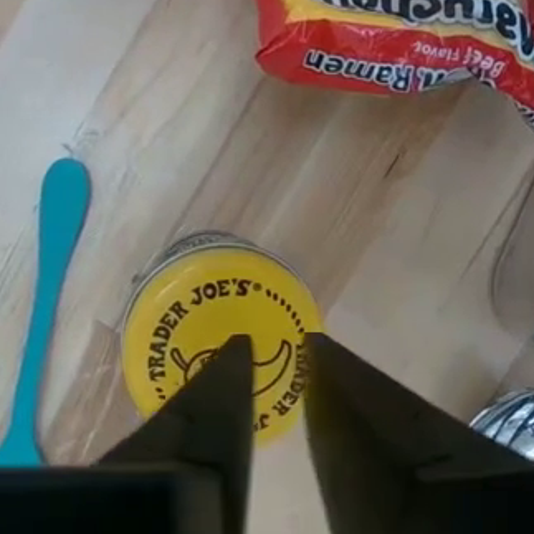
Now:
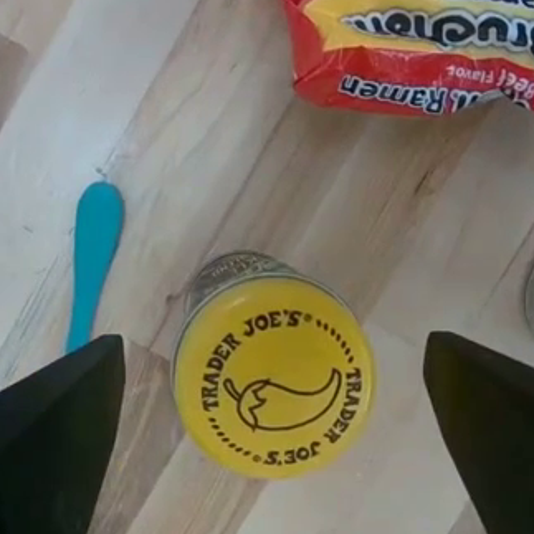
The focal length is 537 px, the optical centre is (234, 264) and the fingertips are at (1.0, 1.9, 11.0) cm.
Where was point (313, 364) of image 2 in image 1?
[262, 335]
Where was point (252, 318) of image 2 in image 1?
[200, 287]
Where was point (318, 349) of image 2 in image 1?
[267, 319]
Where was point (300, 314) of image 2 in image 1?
[249, 283]
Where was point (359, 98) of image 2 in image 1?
[324, 73]
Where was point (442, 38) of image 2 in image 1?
[408, 14]
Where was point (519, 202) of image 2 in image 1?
[490, 188]
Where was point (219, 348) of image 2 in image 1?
[166, 316]
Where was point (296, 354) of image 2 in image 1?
[245, 324]
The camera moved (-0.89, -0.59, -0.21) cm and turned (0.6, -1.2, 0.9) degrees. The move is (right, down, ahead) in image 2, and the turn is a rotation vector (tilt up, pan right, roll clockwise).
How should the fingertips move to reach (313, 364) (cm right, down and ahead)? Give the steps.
Same point in image 1: (262, 335)
Lens distortion: small
With the camera's turn undone = (262, 335) rotated by (-0.6, 1.2, -0.9) degrees = (274, 340)
Parallax in x = 274 - 313 = -39 px
Pixels from centre = 274 - 234 = 40 px
Depth = (focal length * move right - pixels from centre * move ahead) / parallax = (537 * (-0.89) - 40 * (-0.21)) / (-39) = (-477.93 - (-8.4)) / (-39) = -469.53 / (-39) = 12.0 cm
Right of the camera = (x - centre x) * depth / focal length = (313 - 234) * 12.0 / 537 = 1.8 cm
Down from the camera = (y - centre y) * depth / focal length = (364 - 264) * 12.0 / 537 = 2.2 cm
Offset = (right, down, depth) - fingertips = (1.8, 2.2, 12.0) - (1.0, 1.9, 11.0) = (0.8, 0.3, 1.0) cm
Would the fingertips close on that exact spot? maybe
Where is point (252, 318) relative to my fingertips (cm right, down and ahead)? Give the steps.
Same point in image 1: (200, 287)
Lens distortion: small
With the camera's turn undone = (200, 287) rotated by (-0.6, 1.2, -0.9) degrees = (212, 293)
Parallax in x = 212 - 252 = -40 px
Pixels from centre = 212 - 234 = -22 px
Depth = (focal length * move right - pixels from centre * move ahead) / parallax = (537 * (-0.89) - (-22) * (-0.21)) / (-40) = (-477.93 - 4.62) / (-40) = -482.55 / (-40) = 12.1 cm
Right of the camera = (x - centre x) * depth / focal length = (252 - 234) * 12.1 / 537 = 0.4 cm
Down from the camera = (y - centre y) * depth / focal length = (318 - 264) * 12.1 / 537 = 1.2 cm
Offset = (right, down, depth) - fingertips = (0.4, 1.2, 12.1) - (1.0, 1.9, 11.0) = (-0.6, -0.7, 1.1) cm
Would the fingertips close on that exact spot? maybe
